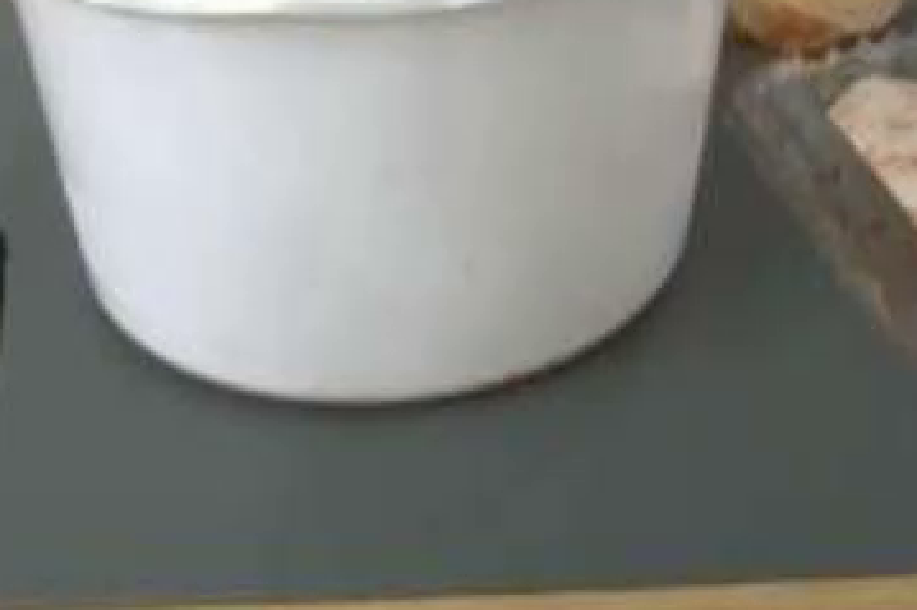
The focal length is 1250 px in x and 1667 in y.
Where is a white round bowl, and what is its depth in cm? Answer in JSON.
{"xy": [376, 31], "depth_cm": 27.0}
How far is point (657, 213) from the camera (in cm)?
33.7
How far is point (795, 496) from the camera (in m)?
0.286
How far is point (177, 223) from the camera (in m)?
0.306
